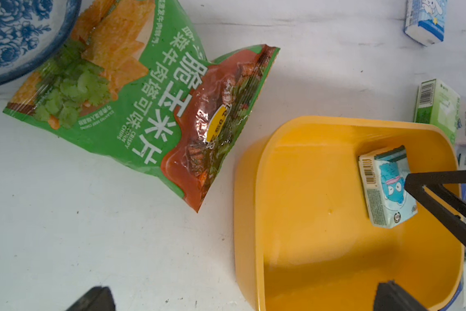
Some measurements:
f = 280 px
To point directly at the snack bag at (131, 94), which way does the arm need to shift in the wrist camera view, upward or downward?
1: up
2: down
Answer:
1
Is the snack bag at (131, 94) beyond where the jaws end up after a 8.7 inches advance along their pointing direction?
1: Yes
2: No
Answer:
2
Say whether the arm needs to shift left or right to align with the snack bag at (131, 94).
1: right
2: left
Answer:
2
